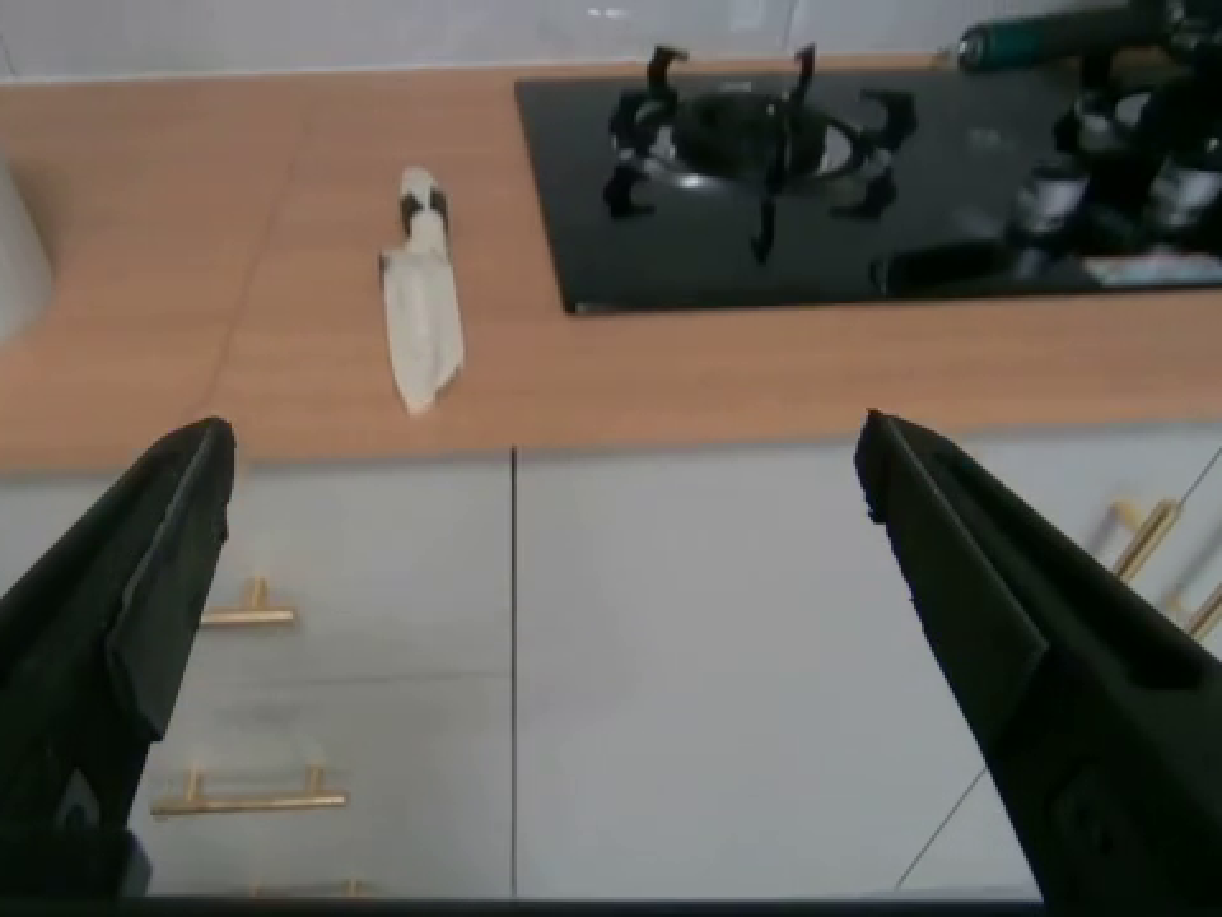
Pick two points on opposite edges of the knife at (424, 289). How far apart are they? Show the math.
Physical span: about 4.4 cm
Edges: (381, 295), (457, 286)
Apparent span = sqrt((457 - 381)^2 + (295 - 286)^2) = 77 px
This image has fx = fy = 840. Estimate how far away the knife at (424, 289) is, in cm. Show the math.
Depth = focal length * physical span / apparent span = 840 * 4.4 / 77 = 48.0 cm
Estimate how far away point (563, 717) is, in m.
0.637
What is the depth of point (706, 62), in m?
0.846
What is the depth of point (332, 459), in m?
0.432
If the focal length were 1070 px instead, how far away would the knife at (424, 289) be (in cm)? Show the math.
Depth = focal length * physical span / apparent span = 1070 * 4.4 / 77 = 61.1 cm
